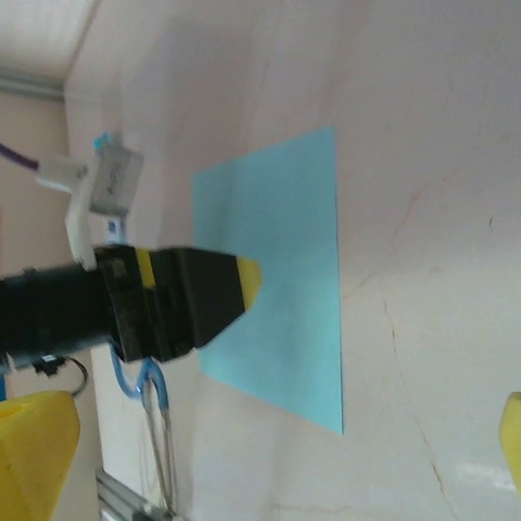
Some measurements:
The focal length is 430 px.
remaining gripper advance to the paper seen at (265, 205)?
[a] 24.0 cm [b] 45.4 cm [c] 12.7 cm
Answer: a
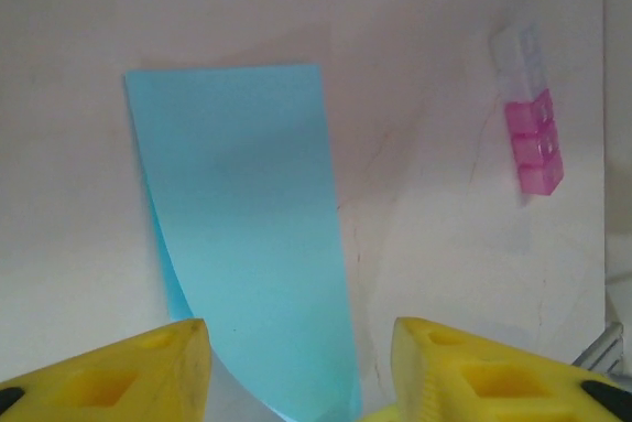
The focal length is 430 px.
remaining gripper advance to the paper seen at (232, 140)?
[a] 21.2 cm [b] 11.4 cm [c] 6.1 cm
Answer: b
